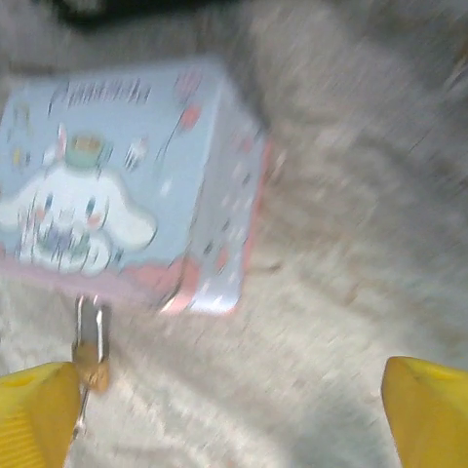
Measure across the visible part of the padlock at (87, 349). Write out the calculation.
Actual size: about 2.4 cm
Edge pixels: (72, 349), (108, 351)
Size in pixels = sqrt((108 - 72)^2 + (351 - 349)^2) = 36 px
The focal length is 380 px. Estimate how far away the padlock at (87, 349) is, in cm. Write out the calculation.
Distance = focal length * actual size / size in pixels = 380 * 2.4 / 36 = 25.3 cm
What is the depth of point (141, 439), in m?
0.24
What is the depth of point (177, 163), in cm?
18.5
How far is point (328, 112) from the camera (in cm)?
23.9
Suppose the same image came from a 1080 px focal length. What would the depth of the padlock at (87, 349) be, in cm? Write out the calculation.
Distance = focal length * actual size / size in pixels = 1080 * 2.4 / 36 = 72.0 cm
